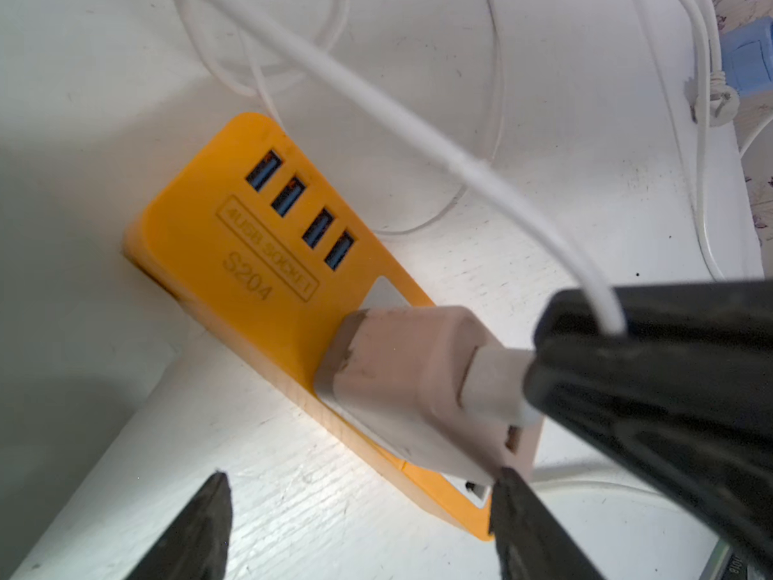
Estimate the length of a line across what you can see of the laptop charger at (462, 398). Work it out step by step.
Real size ~ 5.4 cm
Edges: (338, 333), (538, 438)
Size in the image = sqrt((538 - 338)**2 + (438 - 333)**2) = 226 px
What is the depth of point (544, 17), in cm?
26.9
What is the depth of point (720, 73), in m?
0.411
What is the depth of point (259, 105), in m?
0.152
